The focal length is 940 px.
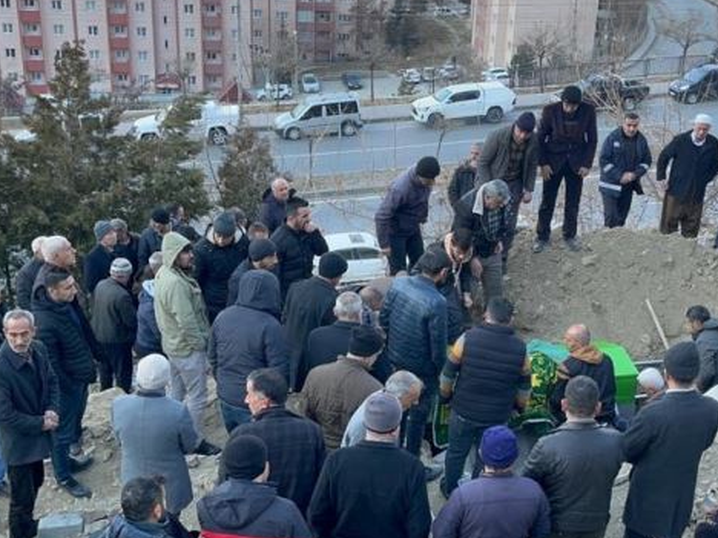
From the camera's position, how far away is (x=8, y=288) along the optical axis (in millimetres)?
17555

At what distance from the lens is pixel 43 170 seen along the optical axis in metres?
18.0

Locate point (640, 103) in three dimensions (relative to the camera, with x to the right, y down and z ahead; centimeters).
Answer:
(1103, -650, 3634)

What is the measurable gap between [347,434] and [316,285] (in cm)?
191

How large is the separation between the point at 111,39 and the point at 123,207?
40339 millimetres

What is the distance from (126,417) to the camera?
586cm

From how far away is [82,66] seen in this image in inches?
752

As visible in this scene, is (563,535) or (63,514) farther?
(63,514)

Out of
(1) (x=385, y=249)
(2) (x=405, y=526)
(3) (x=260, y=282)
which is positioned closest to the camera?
(2) (x=405, y=526)

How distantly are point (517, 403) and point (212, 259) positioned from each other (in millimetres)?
3460

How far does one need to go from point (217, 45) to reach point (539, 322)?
49.4 meters

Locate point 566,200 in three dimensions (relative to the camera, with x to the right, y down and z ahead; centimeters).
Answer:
(232, -77, 1040)

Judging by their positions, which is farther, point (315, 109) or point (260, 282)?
point (315, 109)

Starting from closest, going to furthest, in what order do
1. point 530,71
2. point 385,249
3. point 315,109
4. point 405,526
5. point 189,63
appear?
point 405,526, point 385,249, point 315,109, point 530,71, point 189,63

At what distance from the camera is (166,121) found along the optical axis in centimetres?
1985

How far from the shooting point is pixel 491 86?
40849mm

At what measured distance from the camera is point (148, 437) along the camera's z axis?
590 cm

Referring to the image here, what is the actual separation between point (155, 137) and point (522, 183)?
42.0 ft

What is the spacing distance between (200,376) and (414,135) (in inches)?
1311

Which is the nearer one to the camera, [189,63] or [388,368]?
[388,368]

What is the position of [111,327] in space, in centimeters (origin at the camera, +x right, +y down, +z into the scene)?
(-217, 51, 851)

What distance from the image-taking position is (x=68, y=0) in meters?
54.2

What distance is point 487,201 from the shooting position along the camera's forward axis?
333 inches
